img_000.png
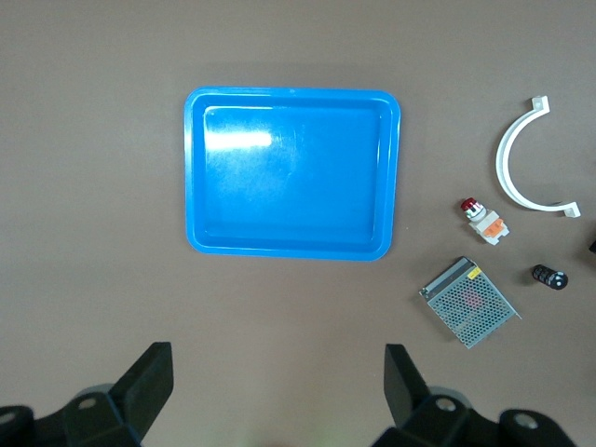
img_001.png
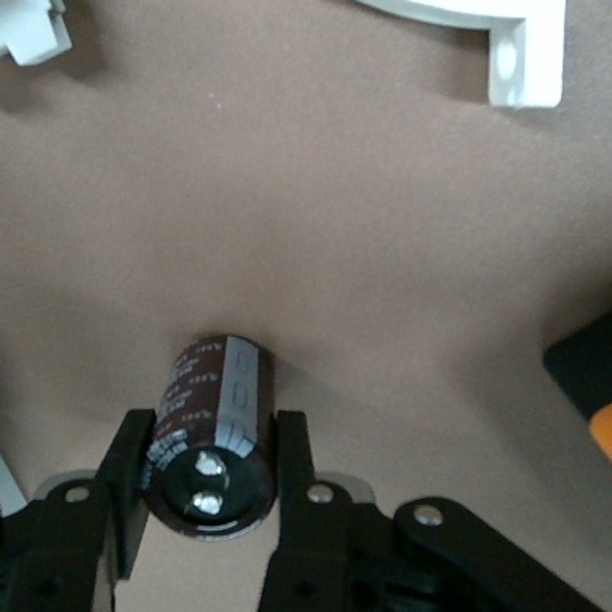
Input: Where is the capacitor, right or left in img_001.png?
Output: Left.
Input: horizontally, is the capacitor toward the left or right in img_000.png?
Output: Right.
